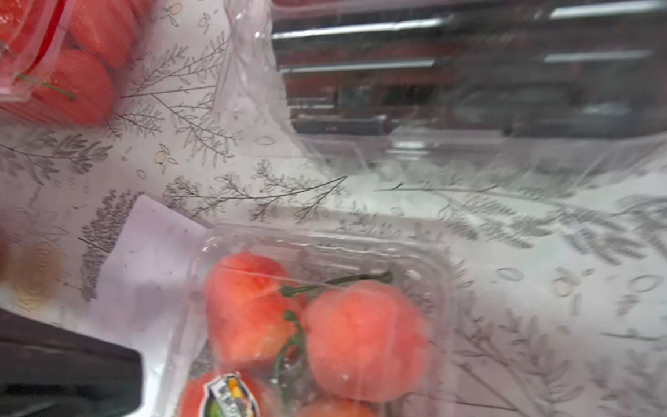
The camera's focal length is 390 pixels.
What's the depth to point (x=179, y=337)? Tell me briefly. The range from the camera to point (x=179, y=337) is 17.6 cm.
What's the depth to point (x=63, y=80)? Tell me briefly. The range from the camera to point (x=63, y=80) is 19.6 cm.
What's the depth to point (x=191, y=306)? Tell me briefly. The range from the camera to point (x=191, y=306) is 17.9 cm.
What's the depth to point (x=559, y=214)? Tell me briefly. The range from the camera to point (x=559, y=214) is 16.0 cm.
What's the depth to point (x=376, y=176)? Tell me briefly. The range from the camera to point (x=376, y=176) is 18.1 cm.
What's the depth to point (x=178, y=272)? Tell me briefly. The range from the camera to point (x=178, y=272) is 18.5 cm.
